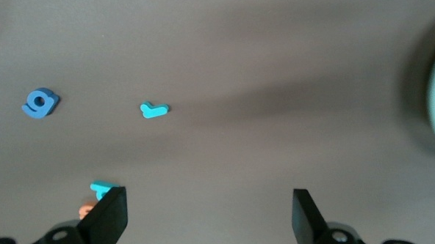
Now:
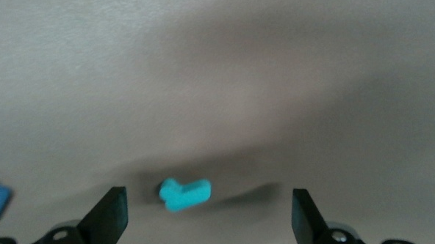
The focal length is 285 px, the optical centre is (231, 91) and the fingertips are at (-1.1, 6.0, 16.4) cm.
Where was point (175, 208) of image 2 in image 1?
[148, 116]
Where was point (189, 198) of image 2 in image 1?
[156, 112]
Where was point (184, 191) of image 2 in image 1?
[153, 108]
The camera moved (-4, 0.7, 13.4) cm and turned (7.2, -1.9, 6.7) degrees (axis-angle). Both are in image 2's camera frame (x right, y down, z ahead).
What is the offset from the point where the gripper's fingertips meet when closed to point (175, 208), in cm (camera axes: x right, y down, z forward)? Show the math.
Same point in image 1: (148, 116)
Lens distortion: small
Corrected for the turn = (148, 116) rotated by (-7.2, 1.9, -6.7) degrees = (162, 161)
Disparity in y = 161 - 208 = -47 px
Pixels from centre = 161 - 91 = 70 px
Depth = (focal length * move down - pixels from centre * move ahead) / disparity = (285 * 0.7 - 70 * 13.4) / (-47) = (199.5 - 938) / (-47) = -738.5 / (-47) = 15.7 cm
Right of the camera = (x - centre x) * depth / focal length = (175 - 231) * 15.7 / 285 = -3.1 cm
Down from the camera = (y - centre y) * depth / focal length = (208 - 91) * 15.7 / 285 = 6.4 cm
From the fingertips = (right, down, depth) - fingertips = (-3.1, 6.4, 15.7) - (-1.1, 6.0, 16.4) = (-2.0, 0.4, -0.7) cm
Between the fingers? yes
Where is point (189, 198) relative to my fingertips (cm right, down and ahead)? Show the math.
Same point in image 1: (156, 112)
Lens distortion: small
Corrected for the turn = (156, 112) rotated by (-7.2, 1.9, -6.7) degrees = (170, 156)
Disparity in y = 156 - 198 = -42 px
Pixels from centre = 156 - 91 = 65 px
Depth = (focal length * move down - pixels from centre * move ahead) / disparity = (285 * 0.7 - 65 * 13.4) / (-42) = (199.5 - 871) / (-42) = -671.5 / (-42) = 16.0 cm
Right of the camera = (x - centre x) * depth / focal length = (189 - 231) * 16.0 / 285 = -2.4 cm
Down from the camera = (y - centre y) * depth / focal length = (198 - 91) * 16.0 / 285 = 6.0 cm
From the fingertips = (right, down, depth) - fingertips = (-2.4, 6.0, 16.0) - (-1.1, 6.0, 16.4) = (-1.3, 0.0, -0.4) cm
Between the fingers? yes
